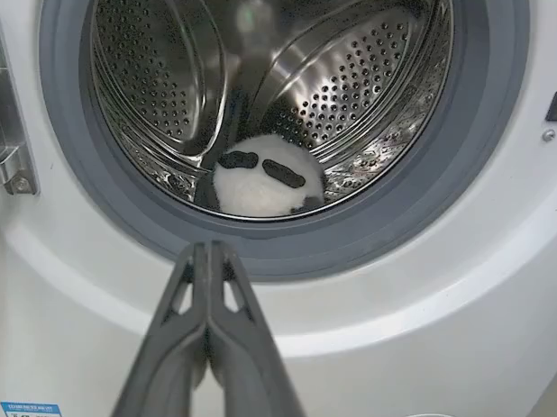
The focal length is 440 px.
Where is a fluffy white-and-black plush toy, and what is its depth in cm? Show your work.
Pixel: (269, 172)
Edges: (210, 184), (321, 168)
Size in pixels = √((321 - 210)² + (184 - 168)²) = 112 px
True size ≈ 13.9 cm
Distance = focal length × true size / size in pixels = 440 × 13.9 / 112 = 54.6 cm
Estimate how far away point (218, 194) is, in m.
0.542
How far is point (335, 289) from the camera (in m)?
0.412
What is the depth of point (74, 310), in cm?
41.5
